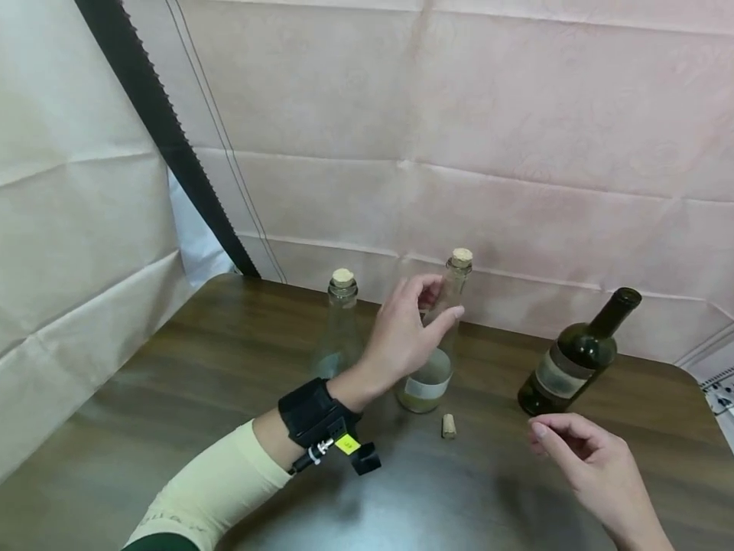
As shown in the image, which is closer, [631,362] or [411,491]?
[411,491]

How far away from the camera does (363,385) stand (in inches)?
14.16

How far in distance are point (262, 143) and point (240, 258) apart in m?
0.32

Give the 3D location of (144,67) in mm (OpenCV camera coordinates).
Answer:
(-258, -267, 439)

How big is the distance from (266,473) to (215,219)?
1.531 ft

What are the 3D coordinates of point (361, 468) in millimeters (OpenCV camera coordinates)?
(-5, 211, 359)

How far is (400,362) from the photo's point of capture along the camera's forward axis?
0.36 m

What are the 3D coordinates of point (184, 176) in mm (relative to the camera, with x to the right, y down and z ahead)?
(-277, -167, 573)

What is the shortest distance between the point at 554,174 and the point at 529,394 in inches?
15.24

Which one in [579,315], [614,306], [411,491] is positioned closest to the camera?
[614,306]

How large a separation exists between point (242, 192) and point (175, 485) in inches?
16.91

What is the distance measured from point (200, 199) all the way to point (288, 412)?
1.409ft

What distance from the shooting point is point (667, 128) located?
0.38m

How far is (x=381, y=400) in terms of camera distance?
1.966ft

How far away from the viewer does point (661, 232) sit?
474mm

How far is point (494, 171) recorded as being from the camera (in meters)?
0.47

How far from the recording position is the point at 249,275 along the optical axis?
32.56 inches

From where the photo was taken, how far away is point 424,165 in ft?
1.61

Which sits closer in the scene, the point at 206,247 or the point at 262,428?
the point at 262,428

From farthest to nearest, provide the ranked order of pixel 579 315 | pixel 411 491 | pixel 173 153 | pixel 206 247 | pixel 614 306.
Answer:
pixel 206 247 > pixel 579 315 > pixel 173 153 > pixel 411 491 > pixel 614 306

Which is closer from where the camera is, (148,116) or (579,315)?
(148,116)

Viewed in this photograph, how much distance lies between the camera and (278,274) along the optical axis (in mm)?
778

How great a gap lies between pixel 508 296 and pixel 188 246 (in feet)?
1.98
